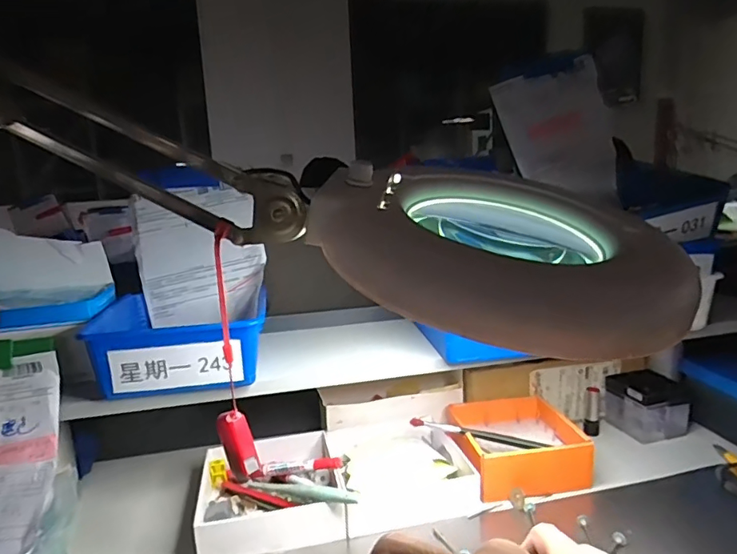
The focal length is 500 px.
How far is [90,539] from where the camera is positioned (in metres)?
0.489

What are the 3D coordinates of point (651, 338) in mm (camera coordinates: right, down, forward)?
(135, 29, 240)

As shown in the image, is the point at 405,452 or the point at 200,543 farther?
the point at 405,452

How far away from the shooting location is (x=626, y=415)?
2.016ft

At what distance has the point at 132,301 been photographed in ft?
1.887

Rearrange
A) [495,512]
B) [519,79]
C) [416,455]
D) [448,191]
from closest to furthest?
1. [448,191]
2. [495,512]
3. [416,455]
4. [519,79]

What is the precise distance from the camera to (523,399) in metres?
0.619

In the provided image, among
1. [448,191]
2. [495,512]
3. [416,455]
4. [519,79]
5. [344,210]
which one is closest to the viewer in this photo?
[344,210]

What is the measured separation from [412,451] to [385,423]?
4.7 cm

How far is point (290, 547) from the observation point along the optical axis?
45.1 cm

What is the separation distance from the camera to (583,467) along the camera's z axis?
0.508 metres

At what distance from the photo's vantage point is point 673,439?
596 millimetres

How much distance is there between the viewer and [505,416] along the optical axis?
2.009 feet

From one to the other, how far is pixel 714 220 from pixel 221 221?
49.6 cm

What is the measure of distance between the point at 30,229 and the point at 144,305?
1.405 metres

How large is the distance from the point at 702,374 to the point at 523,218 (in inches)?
16.80

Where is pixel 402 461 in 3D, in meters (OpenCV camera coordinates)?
(0.038, 0.205, 0.559)

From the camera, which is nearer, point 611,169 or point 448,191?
point 448,191

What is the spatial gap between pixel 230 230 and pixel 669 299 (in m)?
0.267

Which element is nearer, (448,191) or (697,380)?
(448,191)

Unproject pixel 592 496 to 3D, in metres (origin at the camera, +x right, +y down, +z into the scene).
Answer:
(0.227, 0.222, 0.508)

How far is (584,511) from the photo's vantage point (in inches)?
19.13

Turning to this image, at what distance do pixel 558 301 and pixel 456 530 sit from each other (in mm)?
308
